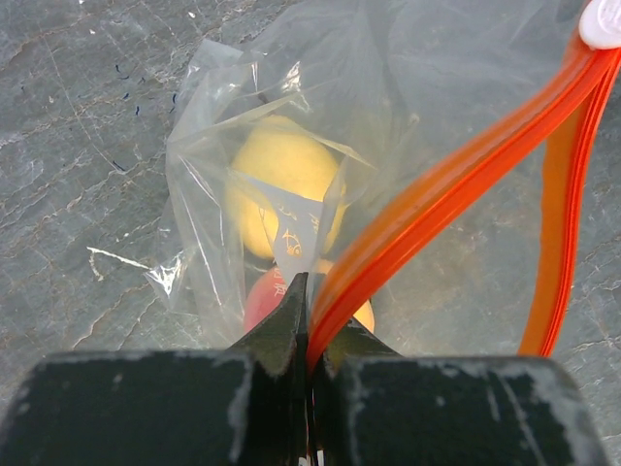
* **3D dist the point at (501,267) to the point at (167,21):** 31 cm
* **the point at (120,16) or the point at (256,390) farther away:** the point at (120,16)
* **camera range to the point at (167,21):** 28 cm
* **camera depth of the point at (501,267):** 29 cm
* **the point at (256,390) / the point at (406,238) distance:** 6 cm
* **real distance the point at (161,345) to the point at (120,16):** 24 cm
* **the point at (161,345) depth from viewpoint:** 26 cm
